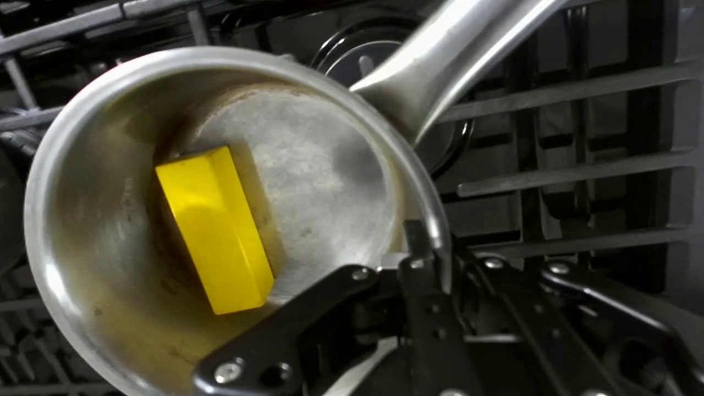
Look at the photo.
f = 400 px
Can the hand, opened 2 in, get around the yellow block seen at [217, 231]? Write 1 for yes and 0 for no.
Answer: 1
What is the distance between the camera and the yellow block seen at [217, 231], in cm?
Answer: 19.9
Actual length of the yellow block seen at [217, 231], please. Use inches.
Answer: 3.2
